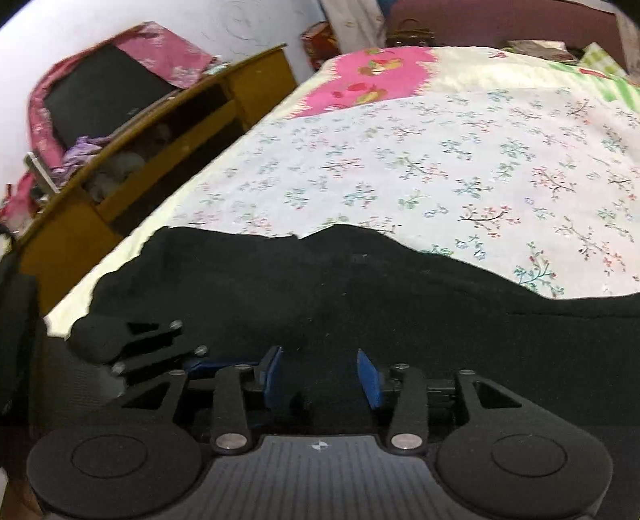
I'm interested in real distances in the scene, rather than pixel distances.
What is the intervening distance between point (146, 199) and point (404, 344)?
3.051 feet

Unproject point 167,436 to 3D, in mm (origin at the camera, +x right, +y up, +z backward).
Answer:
(-34, -38, -50)

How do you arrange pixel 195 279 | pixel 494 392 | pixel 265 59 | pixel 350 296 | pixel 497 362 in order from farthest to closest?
1. pixel 265 59
2. pixel 195 279
3. pixel 350 296
4. pixel 497 362
5. pixel 494 392

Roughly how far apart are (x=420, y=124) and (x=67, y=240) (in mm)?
967

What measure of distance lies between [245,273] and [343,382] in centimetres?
14.9

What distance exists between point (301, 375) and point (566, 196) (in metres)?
0.310

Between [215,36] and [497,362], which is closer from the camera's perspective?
[497,362]

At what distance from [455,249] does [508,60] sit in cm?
60.8

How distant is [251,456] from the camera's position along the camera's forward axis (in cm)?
4.9

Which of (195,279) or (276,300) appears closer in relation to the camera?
(276,300)

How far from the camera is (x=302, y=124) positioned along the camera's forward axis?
56.8 cm

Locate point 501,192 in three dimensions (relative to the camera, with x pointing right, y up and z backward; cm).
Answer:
(18.6, 7.2, -26.0)

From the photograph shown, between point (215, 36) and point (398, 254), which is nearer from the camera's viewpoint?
point (398, 254)

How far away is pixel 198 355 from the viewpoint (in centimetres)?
18.5

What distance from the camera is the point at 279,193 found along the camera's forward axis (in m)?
0.394

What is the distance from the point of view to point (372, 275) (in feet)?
0.661

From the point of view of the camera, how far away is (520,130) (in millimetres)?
319

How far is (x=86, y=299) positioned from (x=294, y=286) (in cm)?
39.7

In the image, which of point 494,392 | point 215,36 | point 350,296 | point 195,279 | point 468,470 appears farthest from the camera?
point 215,36

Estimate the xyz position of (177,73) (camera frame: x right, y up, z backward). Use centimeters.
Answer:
(-59.2, 79.6, -96.6)

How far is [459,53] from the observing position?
57.9cm

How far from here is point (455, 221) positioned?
256 millimetres

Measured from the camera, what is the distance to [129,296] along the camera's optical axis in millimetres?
306
